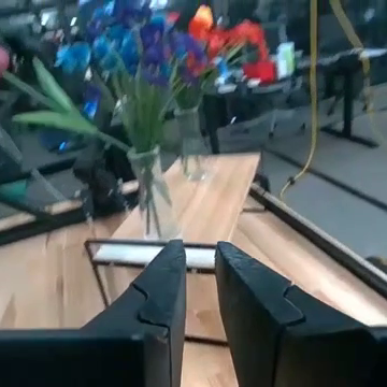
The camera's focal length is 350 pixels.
Estimate how far point (246, 95) lies from point (143, 37) in the physical scene.

The distance is about 226.1 centimeters.

Depth of point (91, 275) from the viewer?

The camera is 72.5 centimeters from point (91, 275).

the depth at point (143, 37)?

The camera is 42.5 centimeters from point (143, 37).

If you measured straight from point (203, 249) to point (344, 171) with a ruler, what would you get?

Roughly 262.3 centimeters in a straight line.

